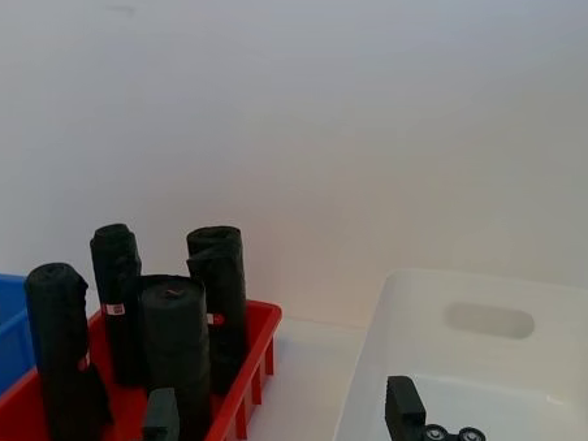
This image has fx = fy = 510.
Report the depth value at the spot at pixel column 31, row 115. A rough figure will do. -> 61cm
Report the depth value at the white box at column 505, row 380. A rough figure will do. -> 48cm
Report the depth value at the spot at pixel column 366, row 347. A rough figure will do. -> 37cm
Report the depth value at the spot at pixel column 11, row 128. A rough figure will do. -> 63cm
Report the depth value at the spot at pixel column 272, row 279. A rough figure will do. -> 61cm
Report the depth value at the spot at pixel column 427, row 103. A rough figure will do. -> 50cm
